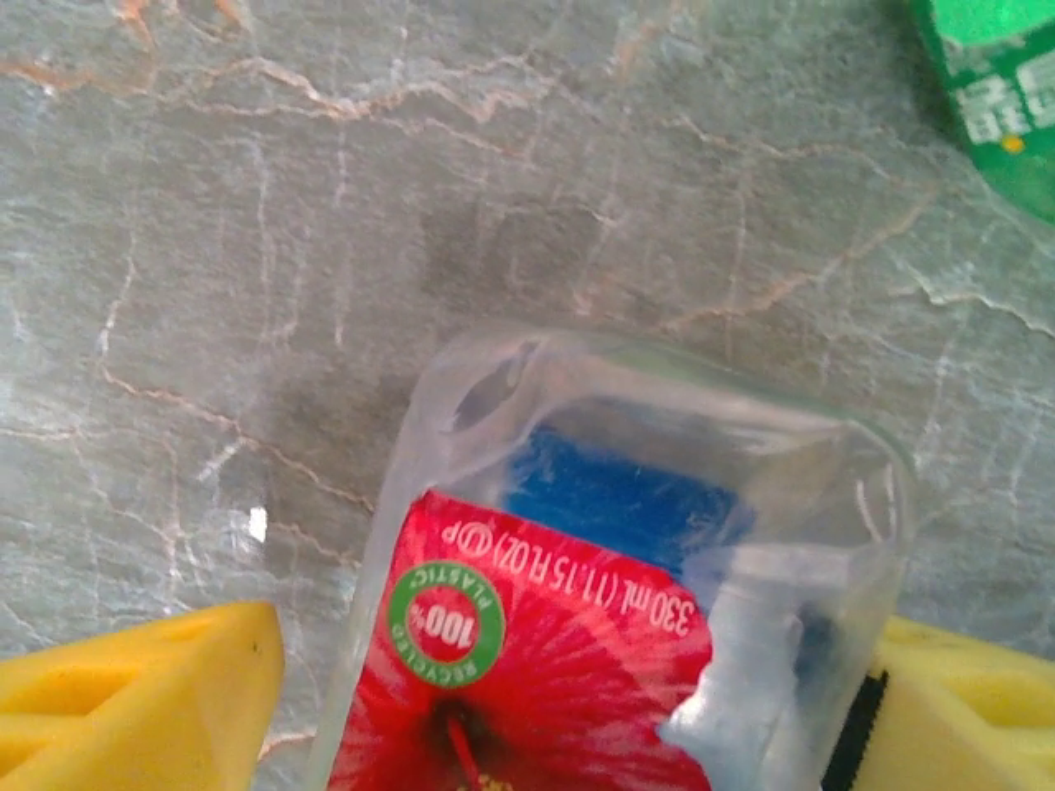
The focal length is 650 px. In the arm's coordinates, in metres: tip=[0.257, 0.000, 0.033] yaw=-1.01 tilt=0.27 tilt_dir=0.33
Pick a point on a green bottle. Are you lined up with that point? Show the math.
Green bottle: at (991, 48)
Where the gripper would land: (527, 636)
Error right in the picture ≈ 0.058 m
Error up in the picture ≈ 0.078 m
Picture right, in the arm's axes = (cos(yaw), sin(yaw)) = (cos(-1.01), sin(-1.01)) = (0.532, -0.847)
Picture up, in the arm's axes = (-sin(yaw), cos(yaw)) = (0.847, 0.532)
Move = error right · picture right + error up · picture up = 0.058 · (0.532, -0.847) + 0.078 · (0.847, 0.532) = (0.097, -0.008) m
New position = tip + move = (0.257, 0.000) + (0.097, -0.008) = (0.354, -0.008) m
Distance to move = √(0.097² + (-0.008)²) = 0.097 m
Lined up (within 0.02 m)? 0.097 ≥ 0.02, so no
